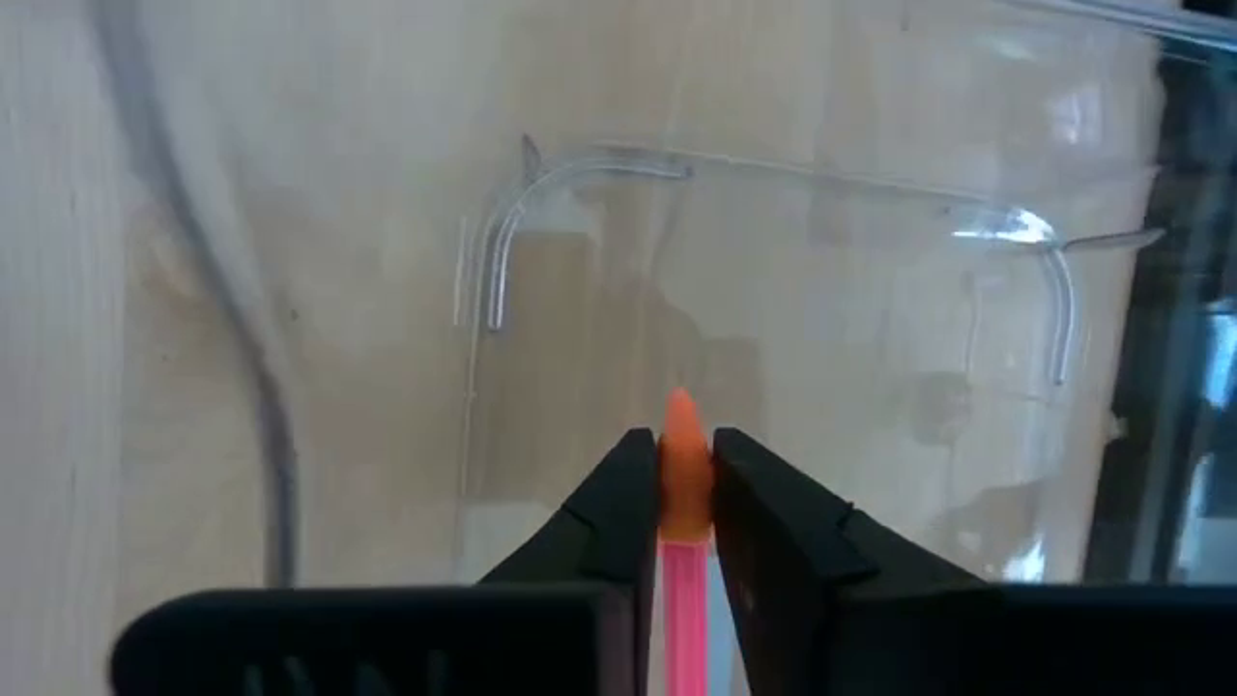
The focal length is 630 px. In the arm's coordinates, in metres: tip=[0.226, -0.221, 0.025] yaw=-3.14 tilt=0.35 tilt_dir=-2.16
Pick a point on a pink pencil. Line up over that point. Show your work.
Pink pencil: pixel (681, 507)
Spot straight below the gripper: (636, 427)
Gap right in the picture ≈ -0.005 m, ignoring height (the point only appears right of the landing spot because of the viewpoint)
Gap up in the picture ≈ -0.003 m
Picture right, in the arm's axes = (cos(yaw), sin(yaw)) = (cos(-3.14), sin(-3.14)) = (-1.000, -0.002)
Picture up, in the arm's axes = (-sin(yaw), cos(yaw)) = (0.002, -1.000)
Move = gap right · picture right + gap up · picture up = -0.005 · (-1.000, -0.002) + (-0.003) · (0.002, -1.000) = (0.005, 0.003) m
New position = tip + move = (0.226, -0.221) + (0.005, 0.003) = (0.231, -0.218) m
Length of the move = √(0.005² + 0.003²) = 0.006 m
Lined up already (within 0.02 m)? 0.006 < 0.02, so yes
